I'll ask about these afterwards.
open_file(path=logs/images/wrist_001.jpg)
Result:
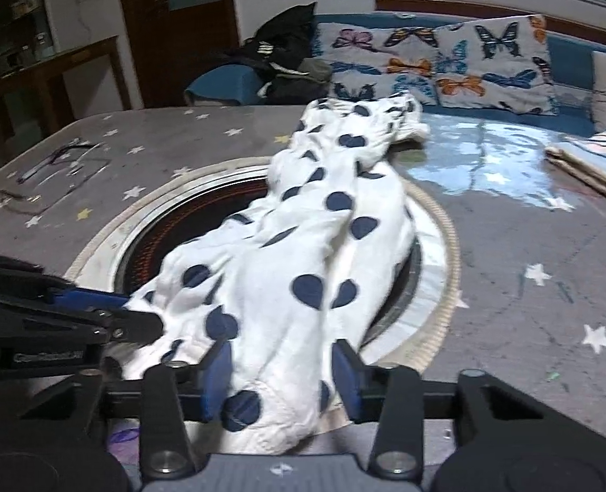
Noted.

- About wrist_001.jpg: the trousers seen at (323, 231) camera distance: 224 millimetres.
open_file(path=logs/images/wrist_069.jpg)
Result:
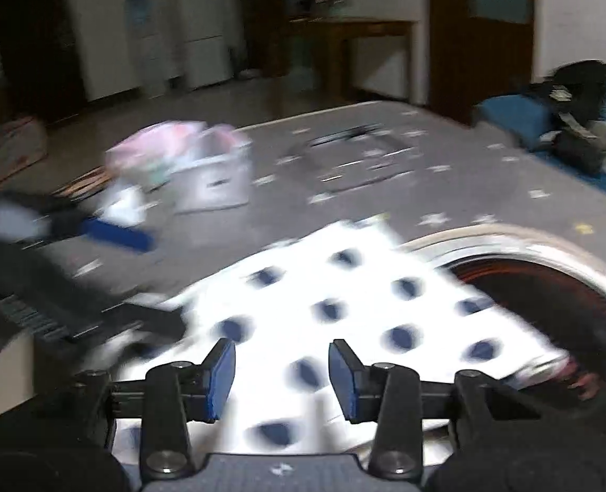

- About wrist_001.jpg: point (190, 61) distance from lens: 2382 millimetres.
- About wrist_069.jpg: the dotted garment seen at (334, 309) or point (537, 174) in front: The dotted garment seen at (334, 309).
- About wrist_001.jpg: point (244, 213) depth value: 324 millimetres.
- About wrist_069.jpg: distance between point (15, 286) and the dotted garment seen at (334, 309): 180 millimetres.
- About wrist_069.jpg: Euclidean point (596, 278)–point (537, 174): 227 millimetres.
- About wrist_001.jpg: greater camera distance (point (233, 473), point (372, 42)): Point (372, 42).
